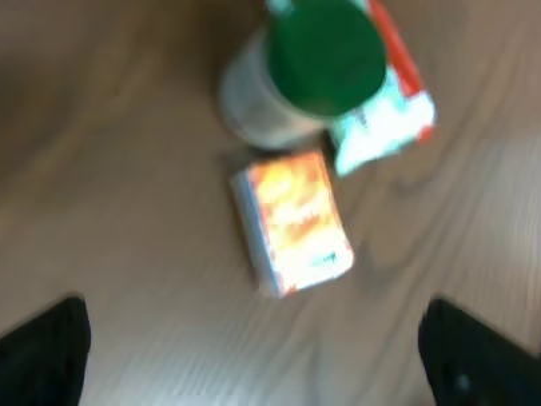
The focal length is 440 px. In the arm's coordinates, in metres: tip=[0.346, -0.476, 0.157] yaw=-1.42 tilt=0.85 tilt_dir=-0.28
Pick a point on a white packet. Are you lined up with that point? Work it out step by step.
White packet: at (389, 106)
Where the gripper would land if lowered vertically: (124, 304)
Gap right in the image ≈ 0.166 m
Gap up in the image ≈ 0.136 m
Image right, in the arm's axes = (cos(yaw), sin(yaw)) = (cos(-1.42), sin(-1.42)) = (0.150, -0.989)
Image up, in the arm's axes = (-sin(yaw), cos(yaw)) = (0.989, 0.150)
Move = gap right × image right + gap up × image up = 0.166 × (0.150, -0.989) + 0.136 × (0.989, 0.150) = (0.159, -0.144) m
New position = tip + move = (0.346, -0.476) + (0.159, -0.144) = (0.505, -0.620) m
Distance to move = √(0.159² + (-0.144)²) = 0.215 m
Lined up (within 0.02 m)? 0.215 ≥ 0.02, so no
